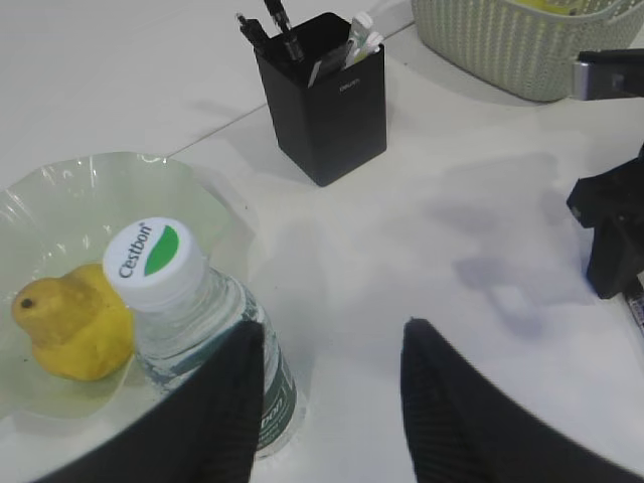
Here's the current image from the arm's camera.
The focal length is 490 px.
Q: Using depth, how far is the point at (77, 195) from the point at (245, 318) in mm? Tell me briefly.
A: Roughly 260 mm.
Q: How far back from the lens is the point at (307, 379) in mm? Answer in a sentence.
A: I'd estimate 324 mm.
Q: Is the point at (72, 400) in excess of 150 mm from the lens?
A: Yes.
Q: What's the distance from my viewpoint to the point at (333, 391) in mm? Answer in a sentence.
A: I'd estimate 317 mm.
Q: Could you tell me how far apart the point at (307, 379) and the point at (72, 400) really are in mm? Tell me briefly.
A: Looks like 143 mm.
